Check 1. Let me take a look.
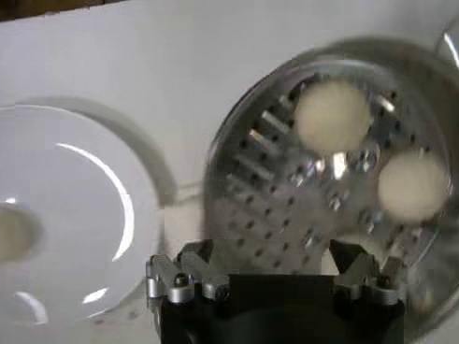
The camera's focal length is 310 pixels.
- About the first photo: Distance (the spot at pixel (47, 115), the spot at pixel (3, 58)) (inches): 3.7
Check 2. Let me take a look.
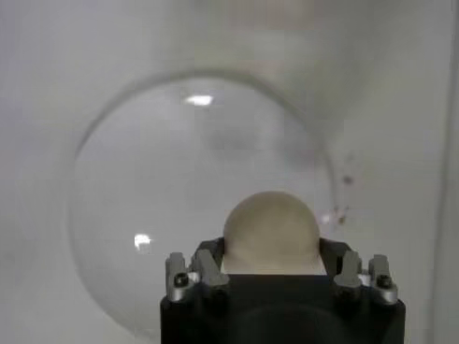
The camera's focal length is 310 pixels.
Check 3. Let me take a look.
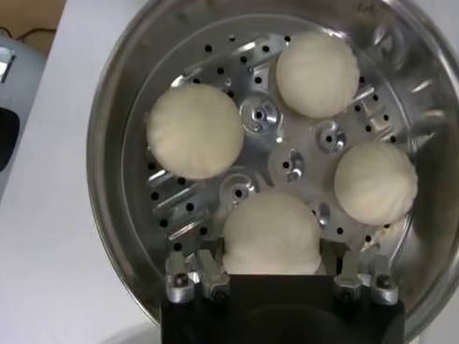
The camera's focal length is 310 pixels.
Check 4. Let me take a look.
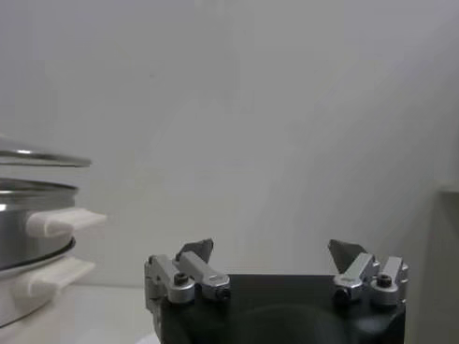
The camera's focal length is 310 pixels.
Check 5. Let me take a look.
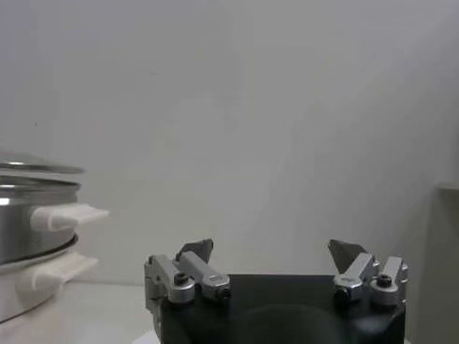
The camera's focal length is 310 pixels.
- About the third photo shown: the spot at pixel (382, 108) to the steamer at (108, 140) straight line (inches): 9.6
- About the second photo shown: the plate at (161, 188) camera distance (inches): 15.0
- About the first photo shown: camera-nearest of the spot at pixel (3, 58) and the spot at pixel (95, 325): spot at pixel (3, 58)
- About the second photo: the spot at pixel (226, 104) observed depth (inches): 14.7
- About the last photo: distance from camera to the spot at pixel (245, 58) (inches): 27.2
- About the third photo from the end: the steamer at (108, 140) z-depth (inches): 8.1
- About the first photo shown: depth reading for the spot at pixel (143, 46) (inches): 17.3
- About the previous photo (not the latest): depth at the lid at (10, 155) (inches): 10.4
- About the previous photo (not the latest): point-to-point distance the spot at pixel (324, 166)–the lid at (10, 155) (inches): 23.0
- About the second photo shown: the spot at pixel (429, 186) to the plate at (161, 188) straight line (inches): 14.8
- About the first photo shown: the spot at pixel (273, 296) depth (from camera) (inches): 5.8
